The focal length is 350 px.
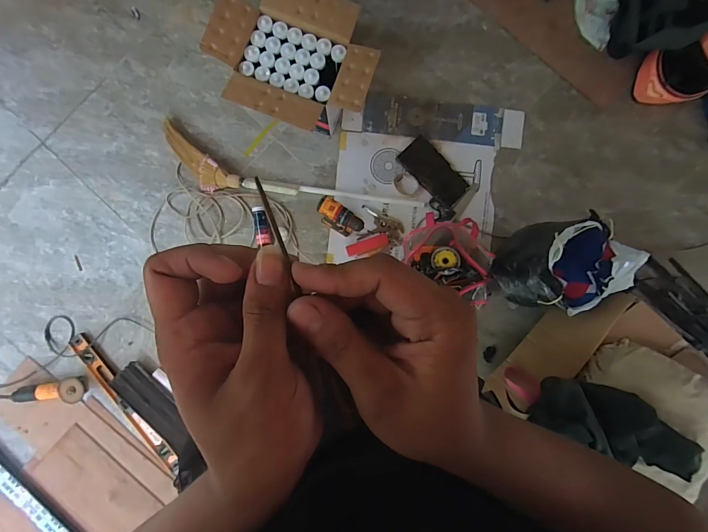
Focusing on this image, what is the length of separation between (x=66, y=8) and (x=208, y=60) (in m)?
0.548

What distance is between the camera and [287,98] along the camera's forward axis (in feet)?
3.472

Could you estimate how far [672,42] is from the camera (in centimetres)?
114.0

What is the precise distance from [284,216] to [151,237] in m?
0.484

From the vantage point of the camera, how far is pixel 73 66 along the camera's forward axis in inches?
50.55

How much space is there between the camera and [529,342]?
108.0 cm

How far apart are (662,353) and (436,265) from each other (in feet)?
2.208

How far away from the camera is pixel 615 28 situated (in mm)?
1221

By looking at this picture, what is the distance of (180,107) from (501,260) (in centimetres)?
125.9

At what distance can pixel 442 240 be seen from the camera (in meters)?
1.260

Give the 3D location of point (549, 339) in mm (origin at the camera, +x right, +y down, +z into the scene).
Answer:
(578, 217, 1049)

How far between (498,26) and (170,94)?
4.058ft

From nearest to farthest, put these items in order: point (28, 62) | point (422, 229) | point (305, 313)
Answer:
point (305, 313)
point (422, 229)
point (28, 62)

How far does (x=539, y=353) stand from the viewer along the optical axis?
105.5cm

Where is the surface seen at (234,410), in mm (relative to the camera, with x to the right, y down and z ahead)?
(-52, 63, 155)

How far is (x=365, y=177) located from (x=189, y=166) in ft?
2.051

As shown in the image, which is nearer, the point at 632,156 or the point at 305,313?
the point at 305,313

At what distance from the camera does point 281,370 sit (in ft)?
0.525

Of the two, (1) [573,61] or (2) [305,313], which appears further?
(1) [573,61]

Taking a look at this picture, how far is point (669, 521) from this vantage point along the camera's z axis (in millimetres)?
247

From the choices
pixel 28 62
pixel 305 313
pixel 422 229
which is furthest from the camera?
pixel 28 62

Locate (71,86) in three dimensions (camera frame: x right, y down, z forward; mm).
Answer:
(-1026, -652, 1287)

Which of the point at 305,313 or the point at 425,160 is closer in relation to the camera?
the point at 305,313
